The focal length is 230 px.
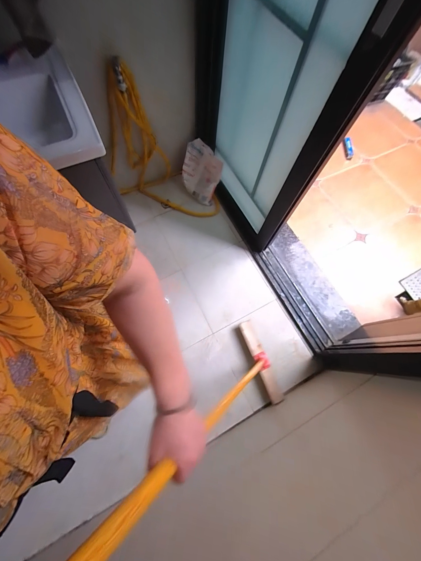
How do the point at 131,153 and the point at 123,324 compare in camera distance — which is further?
the point at 131,153

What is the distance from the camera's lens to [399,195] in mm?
1619

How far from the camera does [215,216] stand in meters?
1.45

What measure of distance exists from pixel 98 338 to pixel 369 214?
1883 millimetres

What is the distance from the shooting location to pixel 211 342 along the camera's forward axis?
1.24 metres

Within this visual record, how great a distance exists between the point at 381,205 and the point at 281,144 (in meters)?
1.20

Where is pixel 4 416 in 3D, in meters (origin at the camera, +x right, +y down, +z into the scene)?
(-0.146, 0.095, 0.170)

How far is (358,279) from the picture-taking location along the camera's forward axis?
1465 mm

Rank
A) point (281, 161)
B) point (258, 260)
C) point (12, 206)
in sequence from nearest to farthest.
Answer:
point (12, 206) → point (281, 161) → point (258, 260)

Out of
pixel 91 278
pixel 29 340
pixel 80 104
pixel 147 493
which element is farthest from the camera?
pixel 80 104

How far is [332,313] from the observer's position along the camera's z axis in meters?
1.28

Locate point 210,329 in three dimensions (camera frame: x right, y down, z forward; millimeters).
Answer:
(2, 255, 1280)

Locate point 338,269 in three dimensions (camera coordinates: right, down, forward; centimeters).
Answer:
(82.0, -8.2, 150.6)

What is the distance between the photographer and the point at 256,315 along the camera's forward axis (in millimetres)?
1307

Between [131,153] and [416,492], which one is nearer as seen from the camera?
[416,492]

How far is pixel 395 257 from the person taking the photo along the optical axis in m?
1.50

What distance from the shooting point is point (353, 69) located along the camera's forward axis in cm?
50.6

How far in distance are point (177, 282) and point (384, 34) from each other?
126.9 cm

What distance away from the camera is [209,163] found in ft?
4.23

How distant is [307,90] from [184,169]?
851mm

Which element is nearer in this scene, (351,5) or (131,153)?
(351,5)

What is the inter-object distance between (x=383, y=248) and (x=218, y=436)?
4.836 feet

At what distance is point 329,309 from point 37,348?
1.36 meters
